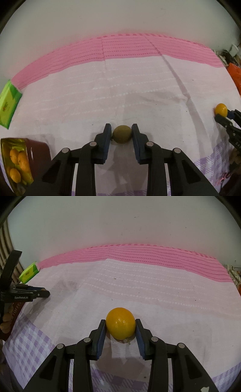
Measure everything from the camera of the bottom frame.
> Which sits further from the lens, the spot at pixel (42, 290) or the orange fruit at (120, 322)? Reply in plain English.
That's the spot at pixel (42, 290).
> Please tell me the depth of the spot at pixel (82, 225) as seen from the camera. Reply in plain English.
Around 299 millimeters.
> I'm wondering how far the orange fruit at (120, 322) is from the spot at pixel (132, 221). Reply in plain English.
Close to 356 millimeters.
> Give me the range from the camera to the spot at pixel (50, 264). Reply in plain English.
The camera is 372 millimeters from the spot at pixel (50, 264).
